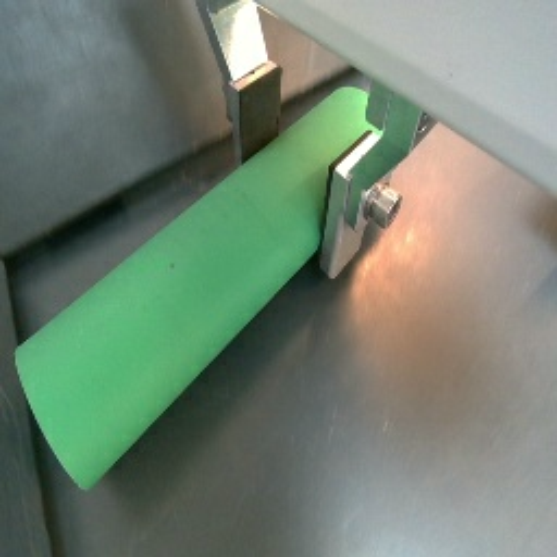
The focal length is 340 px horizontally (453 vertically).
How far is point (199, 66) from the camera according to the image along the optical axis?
0.573 feet

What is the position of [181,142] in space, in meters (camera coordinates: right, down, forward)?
(-0.046, -0.053, 0.172)

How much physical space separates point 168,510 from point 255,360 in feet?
0.15

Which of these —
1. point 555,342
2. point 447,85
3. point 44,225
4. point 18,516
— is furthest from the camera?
point 44,225

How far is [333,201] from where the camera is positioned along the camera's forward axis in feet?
0.41

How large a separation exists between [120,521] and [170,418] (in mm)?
27

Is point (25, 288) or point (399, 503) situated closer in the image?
point (399, 503)

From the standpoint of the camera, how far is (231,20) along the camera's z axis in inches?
5.12

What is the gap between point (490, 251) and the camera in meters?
0.15

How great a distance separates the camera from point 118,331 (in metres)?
0.10

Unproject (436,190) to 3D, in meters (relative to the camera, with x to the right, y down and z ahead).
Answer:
(0.082, -0.034, 0.170)

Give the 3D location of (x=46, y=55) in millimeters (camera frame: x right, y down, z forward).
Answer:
(-101, -76, 151)

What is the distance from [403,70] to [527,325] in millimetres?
110

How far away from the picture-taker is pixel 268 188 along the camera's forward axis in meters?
0.13

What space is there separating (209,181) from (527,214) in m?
0.16

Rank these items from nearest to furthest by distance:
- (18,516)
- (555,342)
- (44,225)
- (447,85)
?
(447,85) → (18,516) → (555,342) → (44,225)

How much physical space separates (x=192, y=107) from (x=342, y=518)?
15.3 centimetres

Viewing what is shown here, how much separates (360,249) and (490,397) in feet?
0.22

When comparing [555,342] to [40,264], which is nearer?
[555,342]

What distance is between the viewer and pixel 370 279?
0.477ft

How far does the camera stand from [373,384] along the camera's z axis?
124 mm

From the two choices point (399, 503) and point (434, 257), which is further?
point (434, 257)

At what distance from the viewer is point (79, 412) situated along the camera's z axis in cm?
9.8
